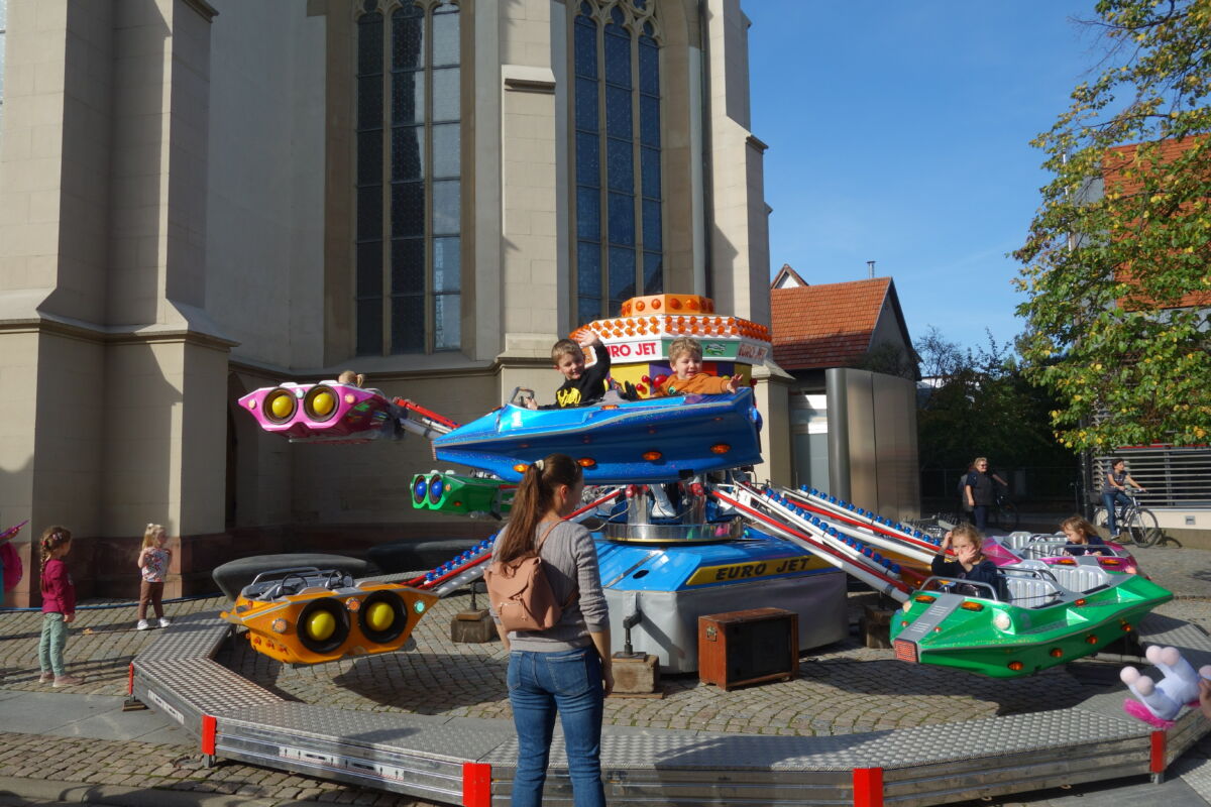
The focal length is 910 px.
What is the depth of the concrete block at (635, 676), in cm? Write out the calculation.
Endpoints: (612, 674), (659, 674)
Physical size ≈ 35.0 cm
Apparent size = 659 − 612 = 47 px
Distance from the camera = focal length × physical size / apparent size = 910 × 35.0 / 47 = 677.7 cm
